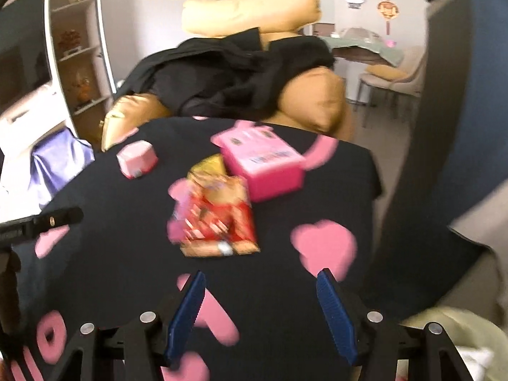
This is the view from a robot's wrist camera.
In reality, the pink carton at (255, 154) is 8.7 centimetres wide.
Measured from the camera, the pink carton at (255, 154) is 26.0 centimetres away.
